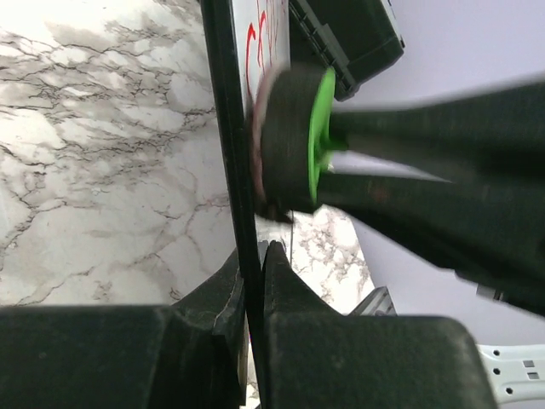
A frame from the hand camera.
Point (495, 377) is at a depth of 0.342 meters.
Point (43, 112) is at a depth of 0.232 meters.
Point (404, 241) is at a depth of 0.121 meters.
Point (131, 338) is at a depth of 0.033 meters.
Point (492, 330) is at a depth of 0.606 meters.
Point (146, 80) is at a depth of 0.328 meters.
